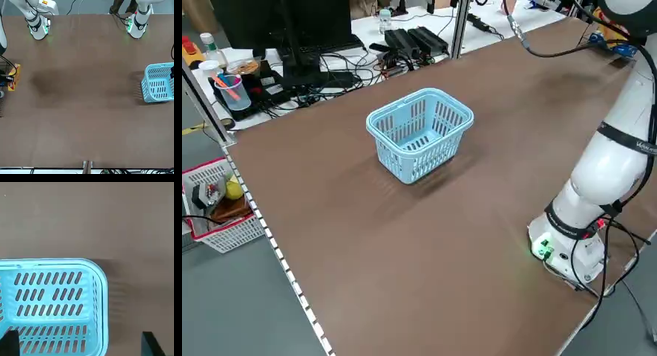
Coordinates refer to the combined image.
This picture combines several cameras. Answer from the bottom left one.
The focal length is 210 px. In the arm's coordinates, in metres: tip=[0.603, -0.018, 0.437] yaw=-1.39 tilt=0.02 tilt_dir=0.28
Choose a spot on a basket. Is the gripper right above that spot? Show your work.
Basket: pixel (99, 296)
Spot straight below the gripper: (92, 269)
Offset right in the picture ~ 0.018 m
Offset up in the picture ~ -0.038 m
Picture right, in the arm's axes = (cos(yaw), sin(yaw)) = (cos(-1.39), sin(-1.39)) = (0.180, -0.984)
Picture up, in the arm's axes = (-sin(yaw), cos(yaw)) = (0.984, 0.180)
Move = offset right * picture right + offset up * picture up = 0.018 * (0.180, -0.984) + (-0.038) * (0.984, 0.180) = (-0.034, -0.025) m
Target = tip + move = (0.603, -0.018) + (-0.034, -0.025) = (0.569, -0.043) m
Length of the move = sqrt((-0.034)**2 + (-0.025)**2) = 0.042 m
Lined up (within 0.02 m)? 0.042 >= 0.02, so no
